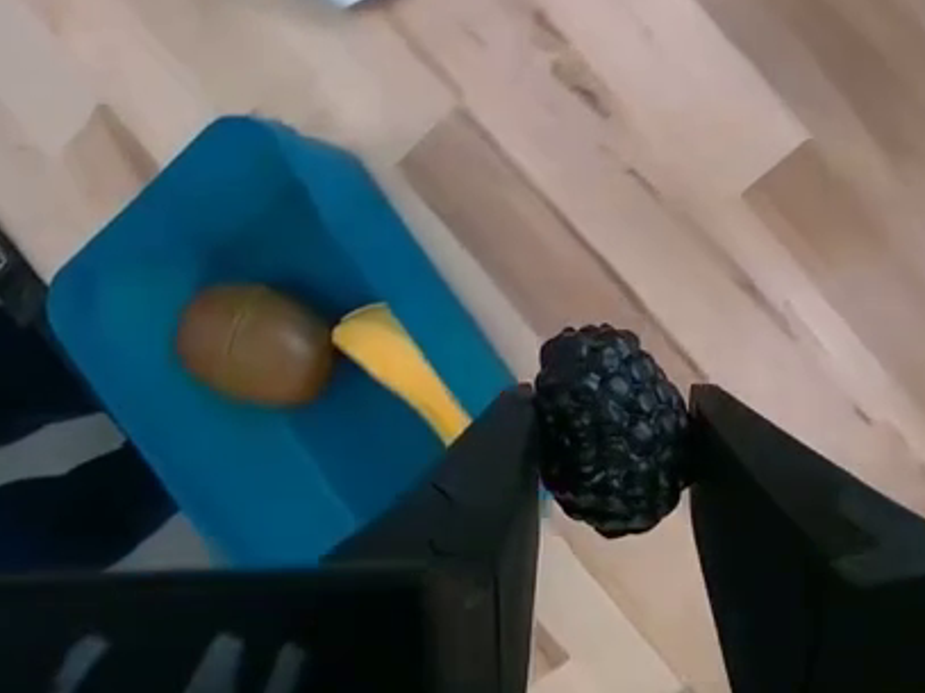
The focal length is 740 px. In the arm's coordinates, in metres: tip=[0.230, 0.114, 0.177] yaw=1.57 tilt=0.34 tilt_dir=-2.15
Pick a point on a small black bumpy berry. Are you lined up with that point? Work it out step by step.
Small black bumpy berry: pixel (610, 430)
Going straight down, the gripper lands at: (622, 415)
Offset right in the picture ≈ 0.001 m
Offset up in the picture ≈ 0.003 m
Picture right, in the arm's axes = (cos(yaw), sin(yaw)) = (cos(1.57), sin(1.57)) = (0.001, 1.000)
Picture up, in the arm's axes = (-sin(yaw), cos(yaw)) = (-1.000, 0.001)
Move = offset right · picture right + offset up · picture up = 0.001 · (0.001, 1.000) + 0.003 · (-1.000, 0.001) = (-0.003, 0.001) m
Target = tip + move = (0.230, 0.114) + (-0.003, 0.001) = (0.227, 0.115) m
Length of the move = √((-0.003)² + 0.001²) = 0.003 m
Lined up (within 0.02 m)? 0.003 < 0.02, so yes
